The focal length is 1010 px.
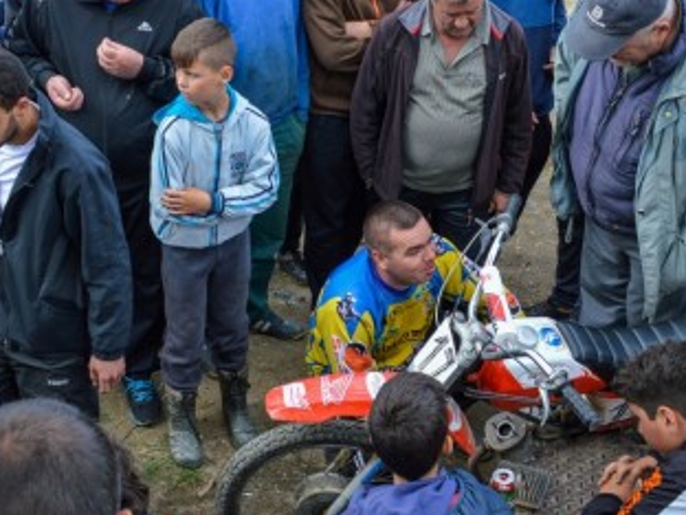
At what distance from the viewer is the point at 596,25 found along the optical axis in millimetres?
3819

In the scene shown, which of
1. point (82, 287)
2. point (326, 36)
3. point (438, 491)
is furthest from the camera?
point (326, 36)

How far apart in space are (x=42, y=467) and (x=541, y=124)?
4.46 meters

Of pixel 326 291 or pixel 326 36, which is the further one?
pixel 326 36

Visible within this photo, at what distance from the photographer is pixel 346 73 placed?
16.5 feet

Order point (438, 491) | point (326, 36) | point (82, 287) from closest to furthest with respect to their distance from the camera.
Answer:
1. point (438, 491)
2. point (82, 287)
3. point (326, 36)

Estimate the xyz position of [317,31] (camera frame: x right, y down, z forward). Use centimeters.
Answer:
(-12, -110, 492)

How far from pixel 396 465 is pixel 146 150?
7.24 feet

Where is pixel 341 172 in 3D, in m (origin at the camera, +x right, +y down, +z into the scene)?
(-0.01, -0.44, 5.24)

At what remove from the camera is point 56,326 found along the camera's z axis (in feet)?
12.7

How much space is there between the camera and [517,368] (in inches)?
155

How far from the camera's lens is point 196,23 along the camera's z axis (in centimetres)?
403

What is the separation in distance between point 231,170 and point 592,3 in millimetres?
1576

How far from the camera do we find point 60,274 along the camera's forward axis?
3.80 meters

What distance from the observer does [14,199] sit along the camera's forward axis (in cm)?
366

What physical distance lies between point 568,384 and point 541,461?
70 centimetres

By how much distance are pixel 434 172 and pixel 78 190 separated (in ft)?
6.10

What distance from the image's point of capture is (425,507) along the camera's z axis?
9.60ft

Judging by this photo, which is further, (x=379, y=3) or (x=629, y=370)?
(x=379, y=3)

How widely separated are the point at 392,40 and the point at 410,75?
18 cm

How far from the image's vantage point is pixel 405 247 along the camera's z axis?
3.91m

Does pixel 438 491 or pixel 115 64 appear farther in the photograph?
pixel 115 64

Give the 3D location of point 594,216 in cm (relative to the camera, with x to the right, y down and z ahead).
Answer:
(110, -18, 453)
